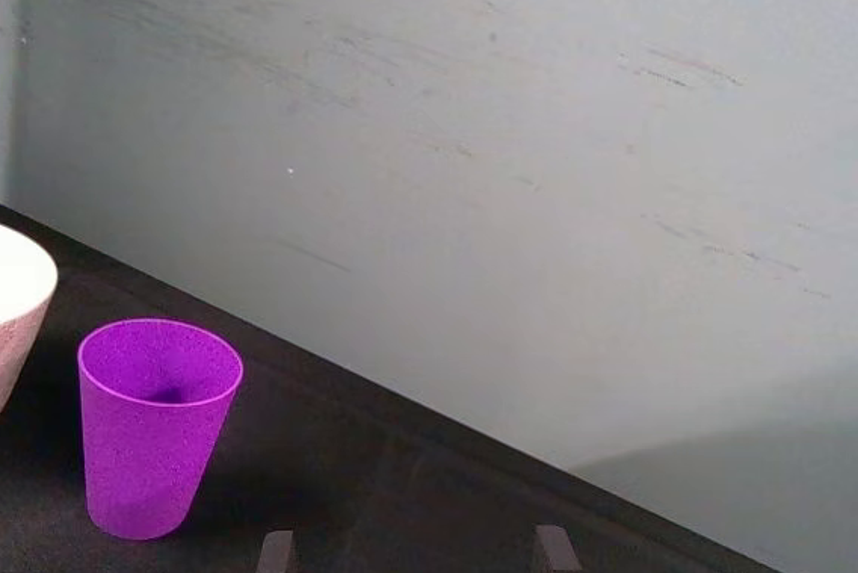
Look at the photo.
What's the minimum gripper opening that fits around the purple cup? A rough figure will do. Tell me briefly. The purple cup is approximately 5 cm in width.
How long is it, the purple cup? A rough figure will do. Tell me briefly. Lengthwise, the purple cup comes in at around 10 cm.
